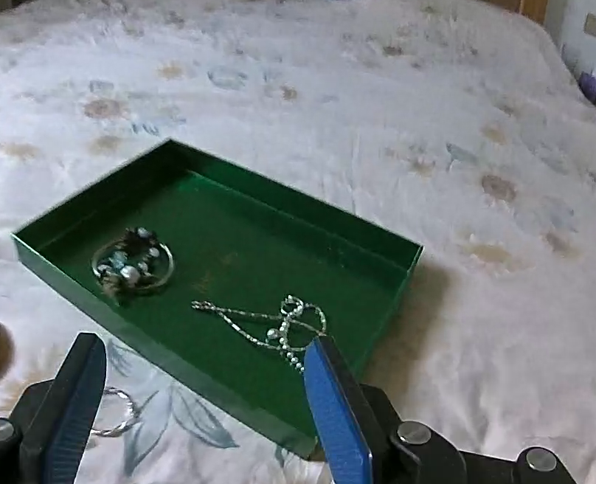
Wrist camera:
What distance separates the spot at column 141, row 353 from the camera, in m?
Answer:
~0.312 meters.
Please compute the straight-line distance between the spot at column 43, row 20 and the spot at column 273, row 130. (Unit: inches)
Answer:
~36.0 inches.
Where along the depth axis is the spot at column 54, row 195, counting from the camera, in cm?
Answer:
~43.2 centimeters.
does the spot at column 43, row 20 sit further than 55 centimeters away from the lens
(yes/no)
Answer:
Yes.
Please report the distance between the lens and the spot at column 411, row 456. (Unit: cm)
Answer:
~7.6 centimeters.
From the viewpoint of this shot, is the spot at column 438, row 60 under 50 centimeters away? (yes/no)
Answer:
No.
